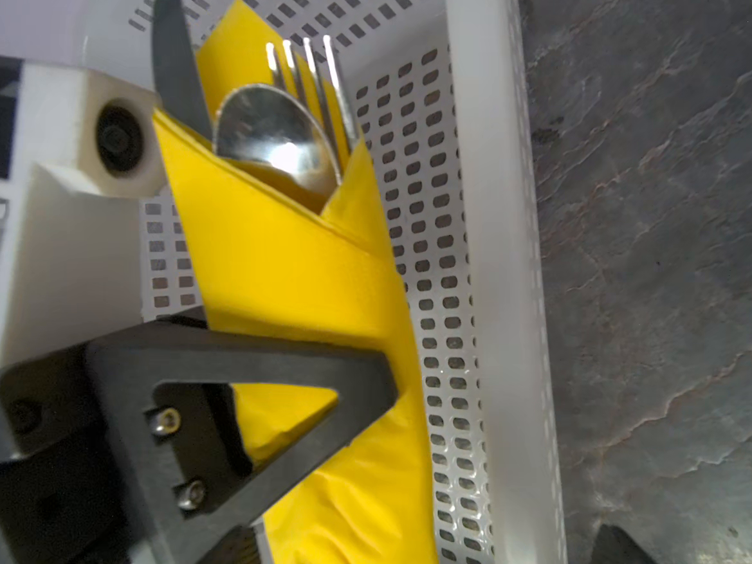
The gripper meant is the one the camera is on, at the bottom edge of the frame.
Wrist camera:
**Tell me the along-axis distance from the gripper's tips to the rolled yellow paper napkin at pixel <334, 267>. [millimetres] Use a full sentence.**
Measured along the approach axis, the fingertips are short of the rolled yellow paper napkin at pixel <334, 267> by 44 mm.

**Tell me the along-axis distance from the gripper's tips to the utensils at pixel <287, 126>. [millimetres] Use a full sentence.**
Measured along the approach axis, the fingertips are short of the utensils at pixel <287, 126> by 60 mm.

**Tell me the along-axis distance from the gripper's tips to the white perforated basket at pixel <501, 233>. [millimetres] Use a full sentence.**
Measured along the approach axis, the fingertips are short of the white perforated basket at pixel <501, 233> by 27 mm.

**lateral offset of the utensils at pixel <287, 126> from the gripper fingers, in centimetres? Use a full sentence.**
The left-right offset of the utensils at pixel <287, 126> with respect to the end effector is 3.4 cm to the left.

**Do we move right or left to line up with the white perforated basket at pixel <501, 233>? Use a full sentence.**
From the hand's current position, the white perforated basket at pixel <501, 233> is to the right.

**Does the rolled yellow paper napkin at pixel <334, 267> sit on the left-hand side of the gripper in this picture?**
Yes.

